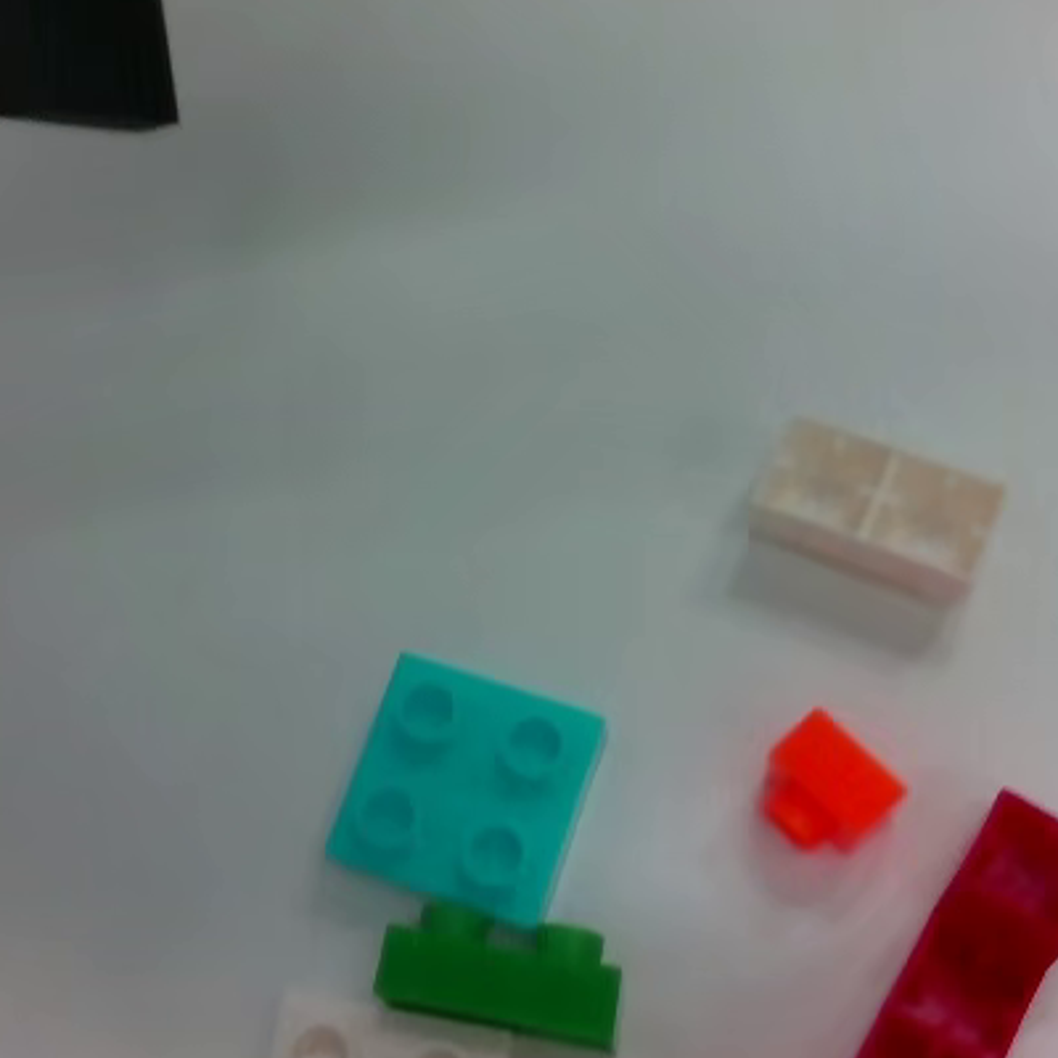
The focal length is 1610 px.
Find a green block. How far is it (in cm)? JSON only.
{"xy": [554, 987], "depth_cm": 20.4}
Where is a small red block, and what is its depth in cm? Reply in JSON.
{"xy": [829, 789], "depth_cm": 20.7}
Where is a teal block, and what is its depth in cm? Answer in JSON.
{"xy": [466, 794], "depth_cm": 21.9}
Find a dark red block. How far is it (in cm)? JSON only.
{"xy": [1011, 908], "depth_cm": 20.2}
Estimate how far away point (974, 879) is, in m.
0.205
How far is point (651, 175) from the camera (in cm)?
25.8
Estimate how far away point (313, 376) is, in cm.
25.4
